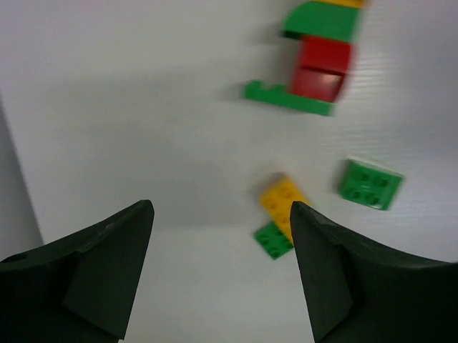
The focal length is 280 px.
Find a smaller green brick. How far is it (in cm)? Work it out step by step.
Pixel: (274, 242)
Edges: (262, 228), (284, 253)
Size in pixels = sqrt((284 - 262)^2 + (253 - 228)^2) = 33 px
Actual size ≈ 3.2 cm
Distance from the camera = focal length * actual size / size in pixels = 280 * 3.2 / 33 = 27.2 cm
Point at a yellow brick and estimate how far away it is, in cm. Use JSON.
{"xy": [277, 199], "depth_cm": 23.1}
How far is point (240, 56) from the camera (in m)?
0.231
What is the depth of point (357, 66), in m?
0.220
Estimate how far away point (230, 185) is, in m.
0.265
